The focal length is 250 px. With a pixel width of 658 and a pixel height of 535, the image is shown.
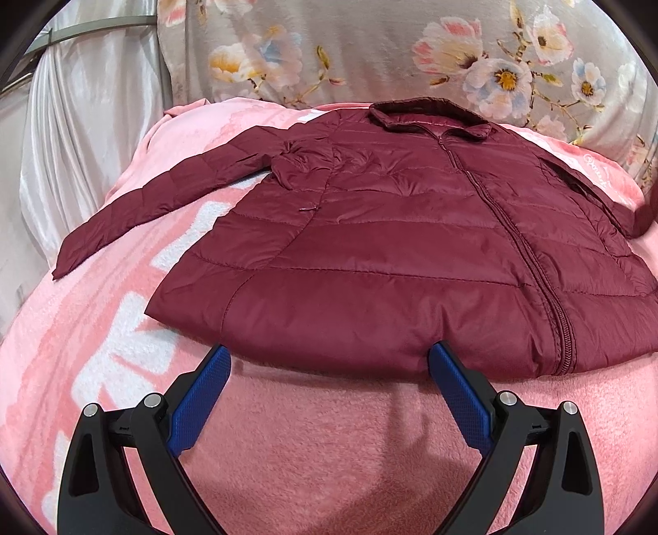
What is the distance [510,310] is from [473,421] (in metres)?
0.074

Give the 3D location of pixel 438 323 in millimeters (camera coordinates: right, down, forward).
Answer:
(50, 22, 110)

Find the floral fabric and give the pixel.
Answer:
[370,54]

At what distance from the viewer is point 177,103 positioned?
1.592ft

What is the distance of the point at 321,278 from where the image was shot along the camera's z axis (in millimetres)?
137

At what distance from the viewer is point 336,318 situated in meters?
0.116

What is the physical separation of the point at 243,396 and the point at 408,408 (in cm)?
8.4

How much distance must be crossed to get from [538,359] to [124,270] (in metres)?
0.335

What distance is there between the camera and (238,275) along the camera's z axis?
0.146 m

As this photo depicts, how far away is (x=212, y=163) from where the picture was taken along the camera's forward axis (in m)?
0.322

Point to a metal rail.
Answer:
(95,29)

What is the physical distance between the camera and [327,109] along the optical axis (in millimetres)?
568

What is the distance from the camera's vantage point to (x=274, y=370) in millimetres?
127

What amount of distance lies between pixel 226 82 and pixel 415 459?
816 mm

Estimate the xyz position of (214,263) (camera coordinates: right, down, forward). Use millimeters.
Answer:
(-80, -9, 162)

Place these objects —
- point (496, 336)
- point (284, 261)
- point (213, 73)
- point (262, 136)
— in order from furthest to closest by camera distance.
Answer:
point (213, 73) → point (262, 136) → point (284, 261) → point (496, 336)

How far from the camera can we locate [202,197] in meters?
0.280

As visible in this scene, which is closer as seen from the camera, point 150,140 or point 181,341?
point 181,341

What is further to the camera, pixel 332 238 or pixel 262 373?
pixel 332 238
